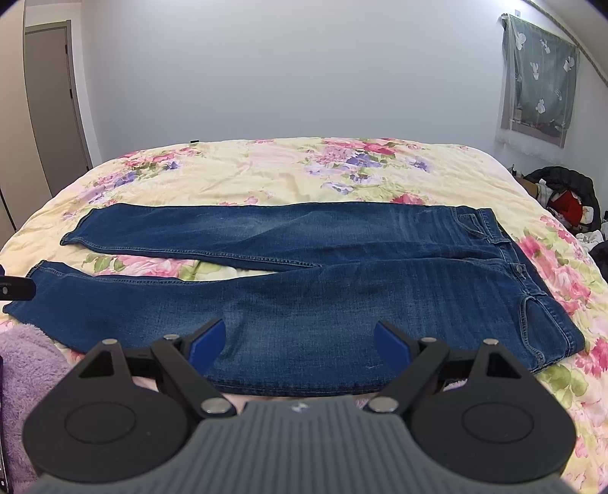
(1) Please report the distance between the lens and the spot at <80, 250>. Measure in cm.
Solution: 50.5 cm
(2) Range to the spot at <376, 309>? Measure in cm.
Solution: 37.0 cm
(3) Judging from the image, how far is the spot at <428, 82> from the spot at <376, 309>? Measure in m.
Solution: 2.056 m
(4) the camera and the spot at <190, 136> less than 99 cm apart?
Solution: No
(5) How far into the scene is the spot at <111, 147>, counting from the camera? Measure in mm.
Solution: 2379 mm
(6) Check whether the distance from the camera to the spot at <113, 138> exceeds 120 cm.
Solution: Yes
